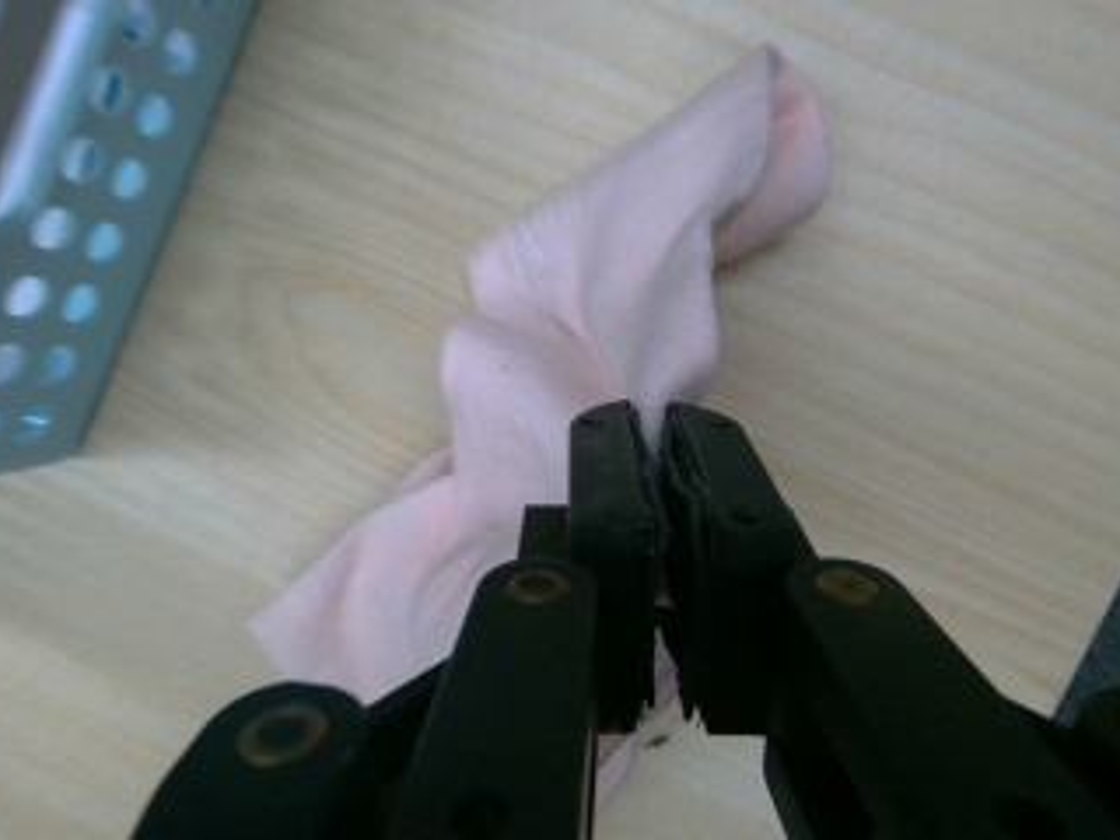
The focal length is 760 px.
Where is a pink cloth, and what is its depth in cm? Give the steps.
Position in the image: (586, 334)
Edge pixels: (268, 652), (810, 95)
Size in the image = sqrt((810 - 268)^2 + (652 - 95)^2) = 777 px
Actual size: about 18.8 cm
Depth = focal length * actual size / size in the image = 760 * 18.8 / 777 = 18.4 cm
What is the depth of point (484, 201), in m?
0.186
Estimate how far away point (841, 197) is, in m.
0.182
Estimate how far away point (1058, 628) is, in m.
0.185
